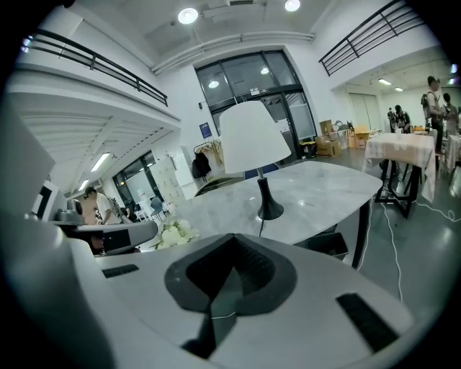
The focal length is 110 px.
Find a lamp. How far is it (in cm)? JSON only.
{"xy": [253, 137], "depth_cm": 24.8}
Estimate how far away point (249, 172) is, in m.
1.23
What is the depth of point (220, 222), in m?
0.43
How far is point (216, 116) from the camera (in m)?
3.27
